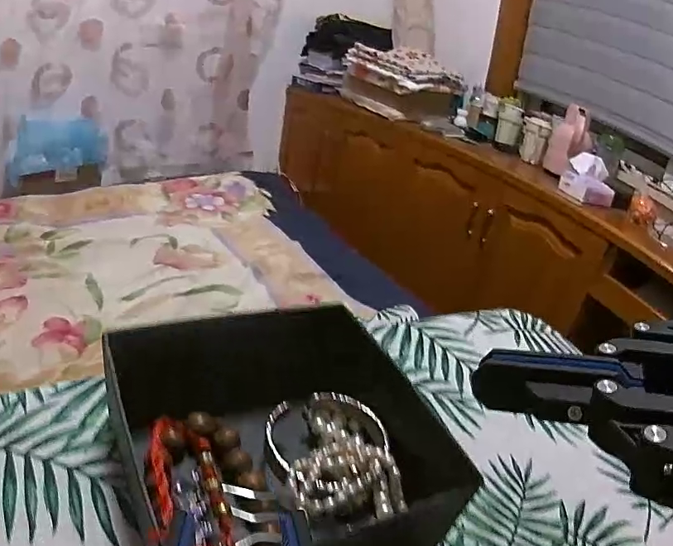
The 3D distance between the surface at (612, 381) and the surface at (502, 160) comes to 150 centimetres.
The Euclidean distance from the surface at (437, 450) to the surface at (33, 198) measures 127 centimetres.
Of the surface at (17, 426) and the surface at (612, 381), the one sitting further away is the surface at (17, 426).
